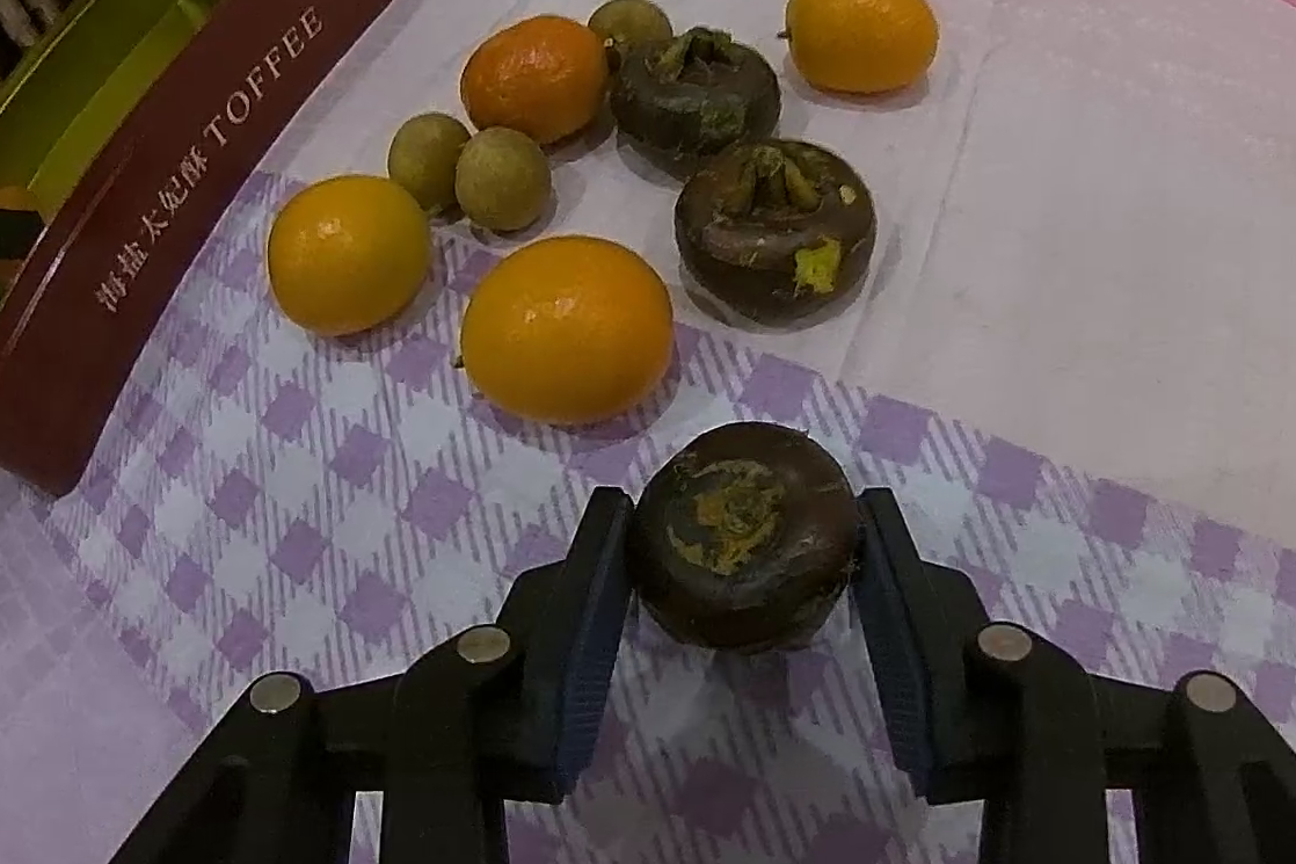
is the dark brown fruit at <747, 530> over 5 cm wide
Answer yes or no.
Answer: No
